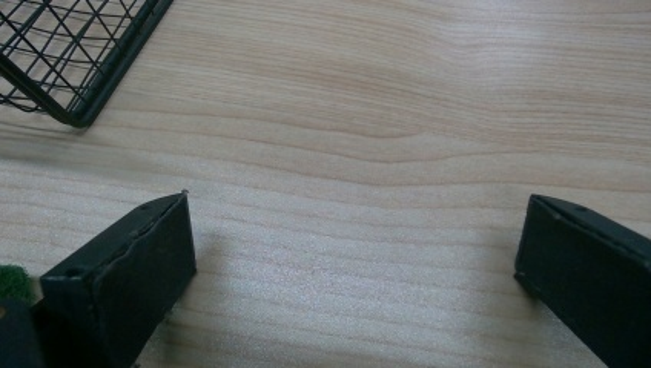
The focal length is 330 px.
how far away is the spot at pixel (109, 115) from the camera in this shot
[A] 0.382 meters
[B] 0.121 meters
[C] 0.215 meters
[B] 0.121 meters

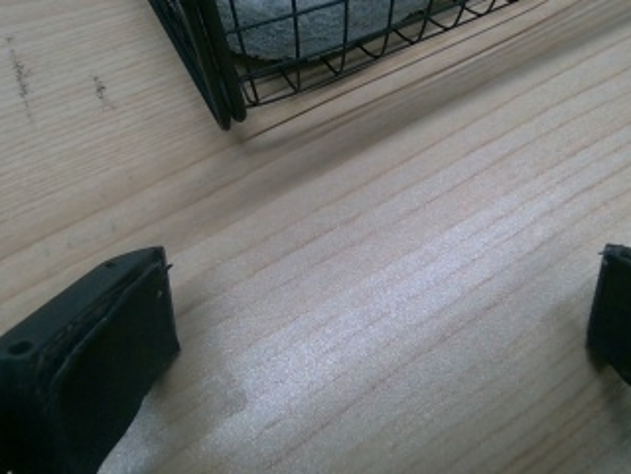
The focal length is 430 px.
how far away is the spot at pixel (101, 259) from the camera in this shot
[A] 0.111 meters
[B] 0.204 meters
[C] 0.033 meters
[D] 0.060 meters
[A] 0.111 meters

